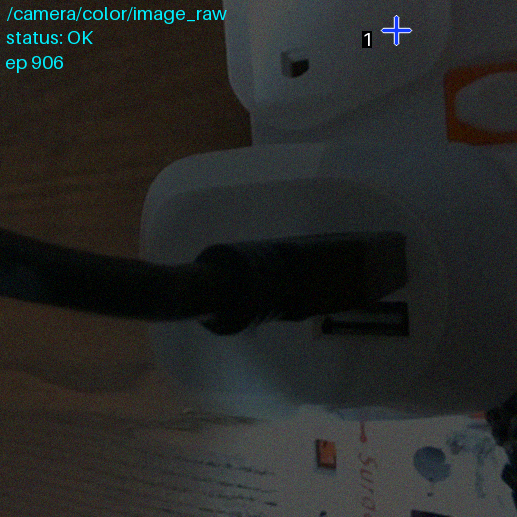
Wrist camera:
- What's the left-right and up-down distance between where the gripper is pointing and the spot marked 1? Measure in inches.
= right 1.4; up 2.6
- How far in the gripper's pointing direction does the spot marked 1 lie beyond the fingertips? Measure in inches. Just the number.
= 1.4
